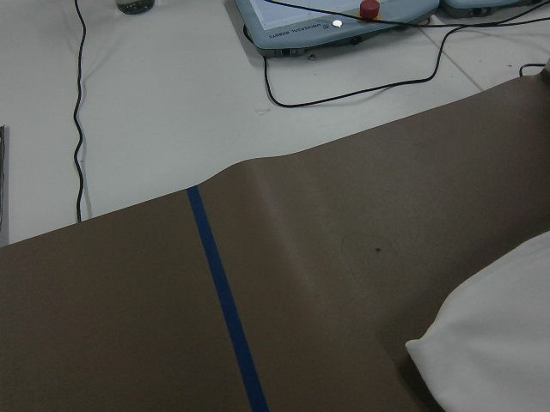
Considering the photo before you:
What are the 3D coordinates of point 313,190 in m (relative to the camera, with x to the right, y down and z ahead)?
(0.032, -0.016, 0.343)

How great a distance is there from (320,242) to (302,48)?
1.261 ft

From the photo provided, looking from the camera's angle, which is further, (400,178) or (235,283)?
(400,178)

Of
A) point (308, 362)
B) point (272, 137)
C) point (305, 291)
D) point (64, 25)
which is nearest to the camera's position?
point (308, 362)

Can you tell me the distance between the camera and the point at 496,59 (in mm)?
581

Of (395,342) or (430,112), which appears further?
(430,112)

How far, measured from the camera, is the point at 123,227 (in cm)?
33.4

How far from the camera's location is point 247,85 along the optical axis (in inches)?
22.91

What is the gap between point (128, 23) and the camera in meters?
0.69

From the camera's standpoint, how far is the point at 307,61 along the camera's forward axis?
60.3 cm

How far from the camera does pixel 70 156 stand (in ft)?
1.73

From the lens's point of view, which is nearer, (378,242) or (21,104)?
(378,242)

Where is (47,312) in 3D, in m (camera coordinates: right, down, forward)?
(-0.170, 0.077, 0.297)

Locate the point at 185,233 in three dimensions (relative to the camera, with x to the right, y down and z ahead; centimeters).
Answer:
(-7.4, 2.0, 32.7)

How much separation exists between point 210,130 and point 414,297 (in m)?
0.36

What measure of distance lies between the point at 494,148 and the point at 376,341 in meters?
0.21

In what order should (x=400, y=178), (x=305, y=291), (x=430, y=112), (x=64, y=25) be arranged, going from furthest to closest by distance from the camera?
(x=64, y=25), (x=430, y=112), (x=400, y=178), (x=305, y=291)

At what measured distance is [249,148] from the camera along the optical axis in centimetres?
51.5

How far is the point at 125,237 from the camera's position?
1.078 feet

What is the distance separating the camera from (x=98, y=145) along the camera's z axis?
1.752 feet

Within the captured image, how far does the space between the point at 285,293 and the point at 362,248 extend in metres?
0.07

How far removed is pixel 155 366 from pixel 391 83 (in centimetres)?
47.8
